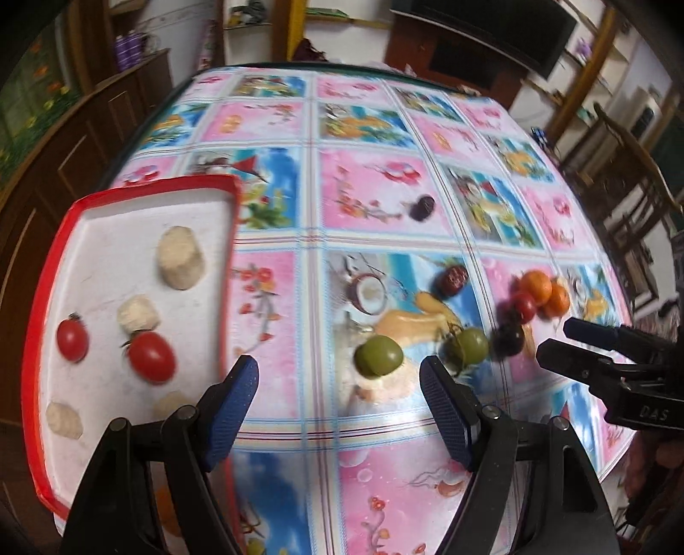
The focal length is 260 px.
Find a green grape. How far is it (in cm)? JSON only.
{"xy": [378, 357], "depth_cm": 15.2}
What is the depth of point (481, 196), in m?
0.271
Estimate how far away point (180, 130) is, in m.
0.256
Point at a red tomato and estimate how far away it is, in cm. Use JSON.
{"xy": [150, 355], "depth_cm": 12.1}
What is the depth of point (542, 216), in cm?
28.2
